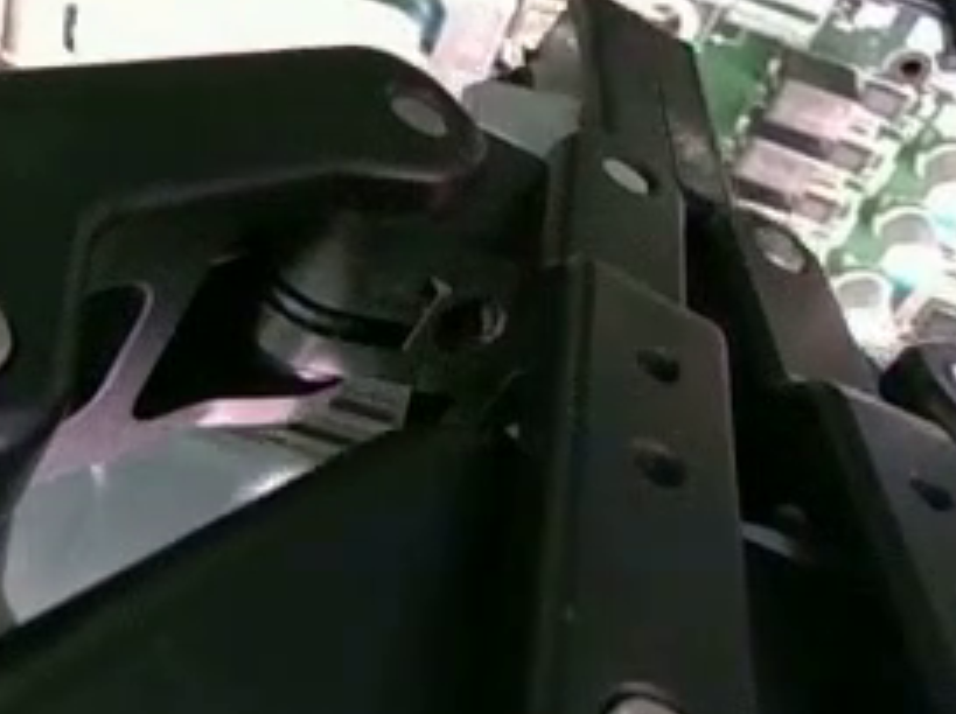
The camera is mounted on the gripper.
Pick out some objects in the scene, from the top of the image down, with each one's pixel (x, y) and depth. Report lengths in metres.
- cylindrical capacitor: [912, 253]; 0.186 m
- cylindrical capacitor: [866, 299]; 0.202 m

